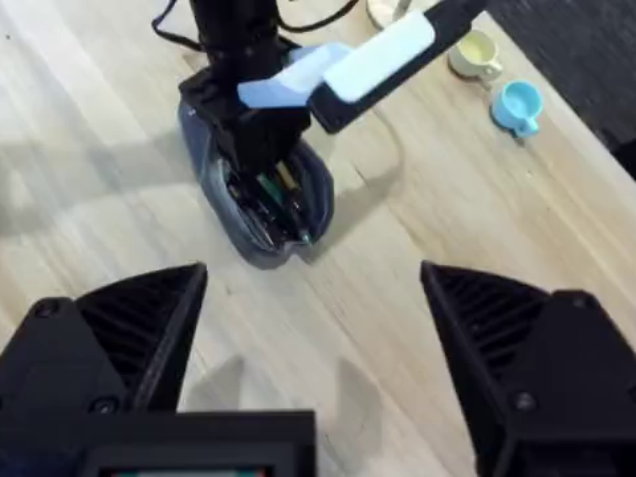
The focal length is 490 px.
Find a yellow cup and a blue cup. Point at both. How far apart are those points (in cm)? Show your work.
Yellow cup: at (477, 53), depth ≈ 64.1 cm
Blue cup: at (518, 102), depth ≈ 63.3 cm
Offset in the image plane ≈ 8.4 cm
Depth offset = 64.1 - 63.3 = 0.8 cm
Straight-line distance = √(offset in the image plane² + depth offset²) = √(8.4² + 0.8²) = 8.4 cm
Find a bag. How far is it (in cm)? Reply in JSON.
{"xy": [263, 217], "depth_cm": 52.3}
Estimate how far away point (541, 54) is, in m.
1.824
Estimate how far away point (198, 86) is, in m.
0.389
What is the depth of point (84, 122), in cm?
55.2
